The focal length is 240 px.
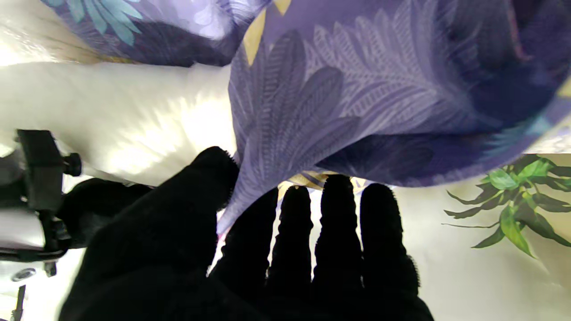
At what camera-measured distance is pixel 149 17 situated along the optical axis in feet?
0.573

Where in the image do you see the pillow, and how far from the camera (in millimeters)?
[112,112], 184 millimeters

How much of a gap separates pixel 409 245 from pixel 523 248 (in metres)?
0.267

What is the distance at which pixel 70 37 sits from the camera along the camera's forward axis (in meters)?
0.199

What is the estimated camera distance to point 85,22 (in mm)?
181

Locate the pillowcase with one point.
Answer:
(357, 89)

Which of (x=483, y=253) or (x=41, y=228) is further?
(x=483, y=253)

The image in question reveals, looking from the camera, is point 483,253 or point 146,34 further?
point 483,253

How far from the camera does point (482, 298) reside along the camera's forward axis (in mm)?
592

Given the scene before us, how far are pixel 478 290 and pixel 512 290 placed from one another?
2.86 inches

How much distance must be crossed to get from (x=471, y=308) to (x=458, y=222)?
0.212m

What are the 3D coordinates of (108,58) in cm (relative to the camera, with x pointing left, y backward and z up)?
(15.2, -21.5, 9.9)

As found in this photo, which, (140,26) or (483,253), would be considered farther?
(483,253)

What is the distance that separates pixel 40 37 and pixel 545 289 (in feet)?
3.256

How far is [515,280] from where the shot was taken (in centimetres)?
58.9

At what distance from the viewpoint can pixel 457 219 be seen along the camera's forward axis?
67.2 centimetres

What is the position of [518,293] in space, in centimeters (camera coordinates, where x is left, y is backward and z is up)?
(-57.4, -57.5, -29.7)

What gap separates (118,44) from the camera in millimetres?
201

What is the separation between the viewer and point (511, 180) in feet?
2.078
